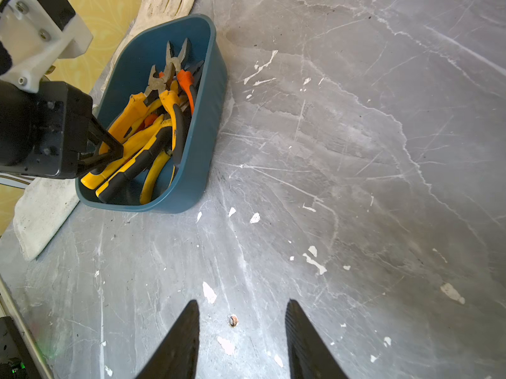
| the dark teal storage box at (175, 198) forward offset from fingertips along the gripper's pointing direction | 12.9 centimetres |
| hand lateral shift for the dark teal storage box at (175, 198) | left by 6.5 centimetres |
